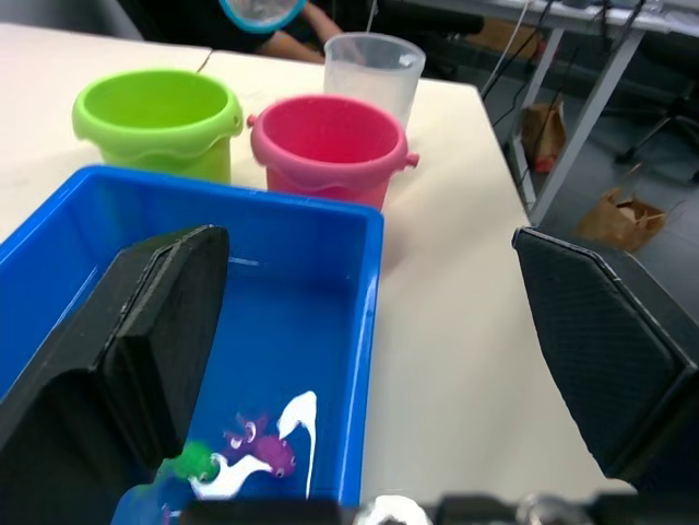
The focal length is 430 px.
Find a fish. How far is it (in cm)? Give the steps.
Pixel: (273, 451)
Endpoints: (228, 431), (294, 455)
Size in the image = sqrt((294 - 228)^2 + (455 - 431)^2) = 70 px
Real size: about 3.3 cm
Depth = focal length * real size / size in the image = 430 * 3.3 / 70 = 20.3 cm
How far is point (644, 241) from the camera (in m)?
1.288
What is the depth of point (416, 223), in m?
0.374
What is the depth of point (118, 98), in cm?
32.1
